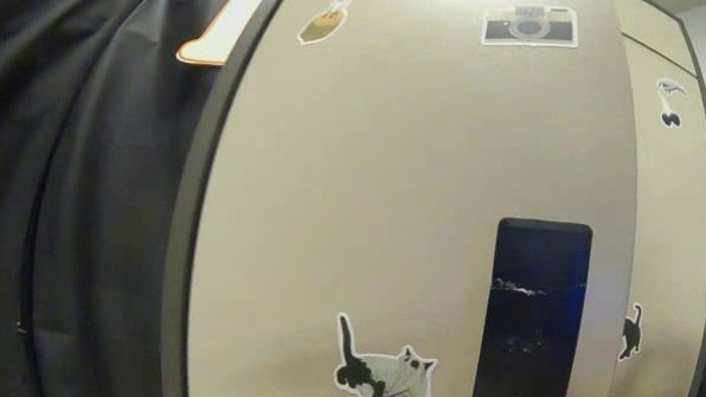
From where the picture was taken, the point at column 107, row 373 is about 46.0 cm away.
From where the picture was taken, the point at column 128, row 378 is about 47.1 cm away.
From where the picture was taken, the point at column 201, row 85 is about 57.0 cm away.
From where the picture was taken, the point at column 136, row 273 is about 50.7 cm away.
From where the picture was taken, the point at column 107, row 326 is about 47.7 cm away.
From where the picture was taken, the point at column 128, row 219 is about 51.8 cm away.
